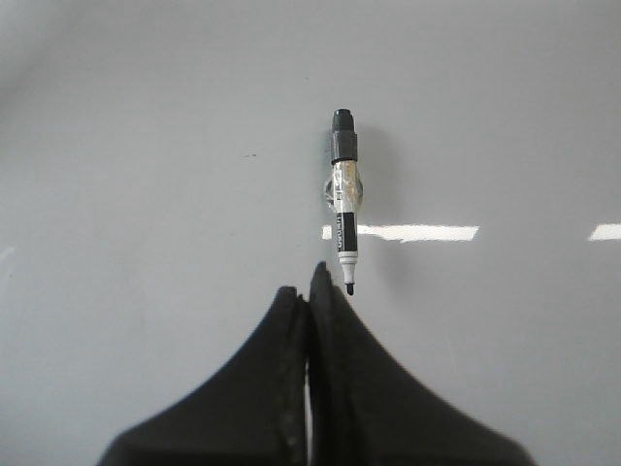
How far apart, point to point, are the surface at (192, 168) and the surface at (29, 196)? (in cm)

12 centimeters

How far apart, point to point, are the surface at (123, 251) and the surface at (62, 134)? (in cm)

10 centimeters

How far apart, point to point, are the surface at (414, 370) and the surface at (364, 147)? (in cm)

17 centimeters

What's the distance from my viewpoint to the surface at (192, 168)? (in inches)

14 inches

